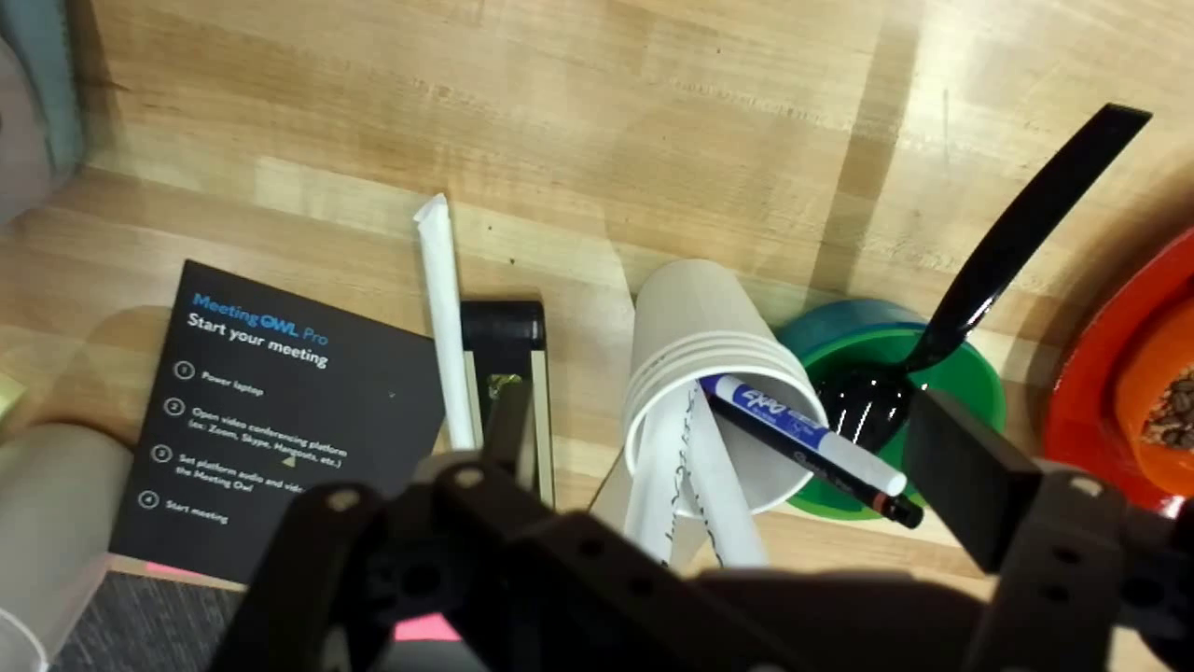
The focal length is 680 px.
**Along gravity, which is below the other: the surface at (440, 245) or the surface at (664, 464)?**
The surface at (440, 245) is lower.

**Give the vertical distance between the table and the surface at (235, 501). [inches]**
Its height is 1.6 in.

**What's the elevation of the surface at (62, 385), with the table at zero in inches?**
It's 0.0 in up.

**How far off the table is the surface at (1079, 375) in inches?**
Its height is 0.7 in.

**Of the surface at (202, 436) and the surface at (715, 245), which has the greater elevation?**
The surface at (202, 436) is higher.

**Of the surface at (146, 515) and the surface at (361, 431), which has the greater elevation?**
The surface at (146, 515) is higher.

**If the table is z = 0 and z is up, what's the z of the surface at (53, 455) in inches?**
It's 1.1 in up.

